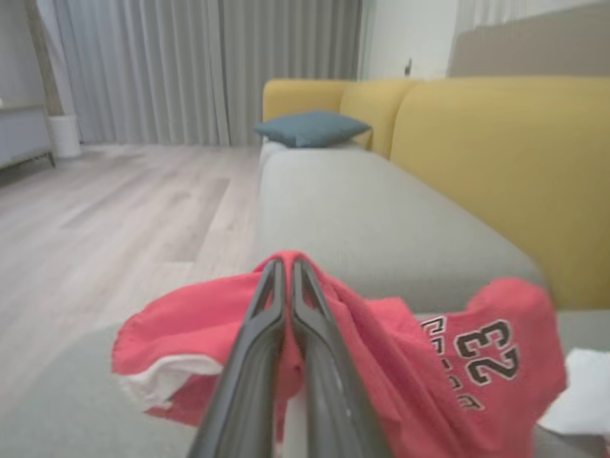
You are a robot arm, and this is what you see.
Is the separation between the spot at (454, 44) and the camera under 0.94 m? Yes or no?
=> no
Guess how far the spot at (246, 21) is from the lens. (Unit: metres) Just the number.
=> 3.09
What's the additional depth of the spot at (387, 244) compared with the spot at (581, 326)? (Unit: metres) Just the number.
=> 0.21
